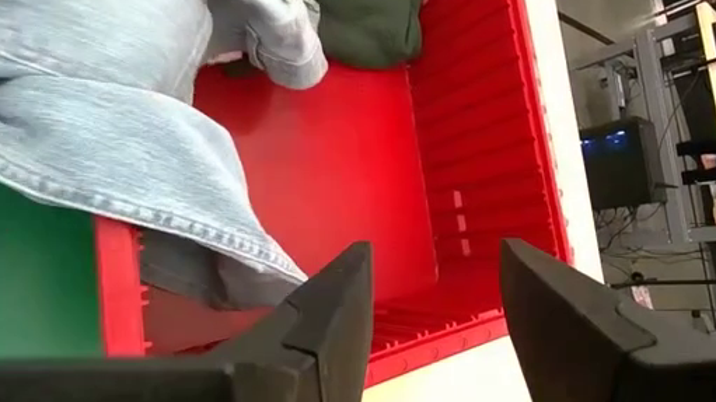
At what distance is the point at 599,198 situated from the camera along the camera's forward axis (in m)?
2.514

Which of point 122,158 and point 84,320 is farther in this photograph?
point 84,320

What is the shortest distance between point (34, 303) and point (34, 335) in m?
0.027

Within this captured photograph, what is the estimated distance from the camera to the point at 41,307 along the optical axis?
40.6cm

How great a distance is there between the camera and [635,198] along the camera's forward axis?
93.12 inches

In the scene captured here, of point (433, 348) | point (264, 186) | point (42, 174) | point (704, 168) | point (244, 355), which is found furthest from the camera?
point (704, 168)

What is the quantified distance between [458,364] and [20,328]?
53.1 centimetres

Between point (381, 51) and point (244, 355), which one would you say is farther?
point (381, 51)

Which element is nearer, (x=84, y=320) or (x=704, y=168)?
(x=84, y=320)

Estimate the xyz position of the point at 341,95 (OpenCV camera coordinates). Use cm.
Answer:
(-2.0, -13.4, 57.9)

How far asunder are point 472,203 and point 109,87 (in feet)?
1.435

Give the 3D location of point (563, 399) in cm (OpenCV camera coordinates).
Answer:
(3.4, 3.3, 7.4)

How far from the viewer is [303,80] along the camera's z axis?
0.409 metres

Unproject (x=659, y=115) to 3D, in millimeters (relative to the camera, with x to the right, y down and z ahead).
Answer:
(1748, -495, 2505)

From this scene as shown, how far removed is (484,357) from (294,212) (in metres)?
0.406

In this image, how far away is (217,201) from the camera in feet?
0.896

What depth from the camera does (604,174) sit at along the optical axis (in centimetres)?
248.8

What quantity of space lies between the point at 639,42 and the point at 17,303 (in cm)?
320.3

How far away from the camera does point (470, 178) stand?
572 mm

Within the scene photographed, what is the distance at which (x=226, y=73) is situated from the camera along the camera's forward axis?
0.494m

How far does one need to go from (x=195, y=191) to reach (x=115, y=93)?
0.065m

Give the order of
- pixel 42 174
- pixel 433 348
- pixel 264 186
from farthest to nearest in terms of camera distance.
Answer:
pixel 264 186 > pixel 433 348 > pixel 42 174

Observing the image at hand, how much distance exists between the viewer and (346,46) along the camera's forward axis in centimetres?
56.1
